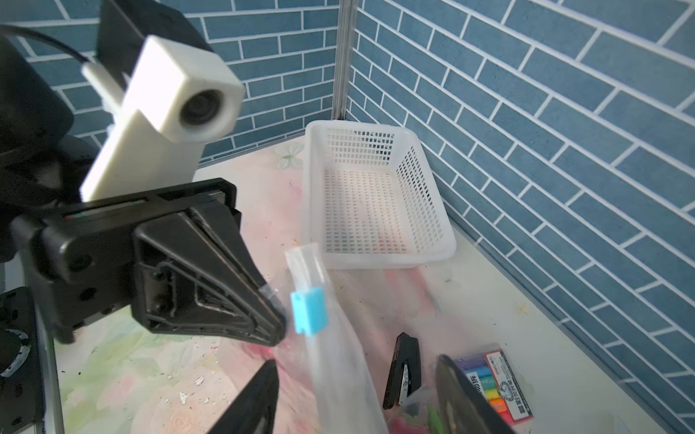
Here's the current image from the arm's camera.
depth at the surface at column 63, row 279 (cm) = 10.1
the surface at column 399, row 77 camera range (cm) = 60.5
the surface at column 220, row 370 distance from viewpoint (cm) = 36.7
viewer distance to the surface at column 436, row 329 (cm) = 44.7
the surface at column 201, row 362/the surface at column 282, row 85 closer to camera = surface at column 201, row 362
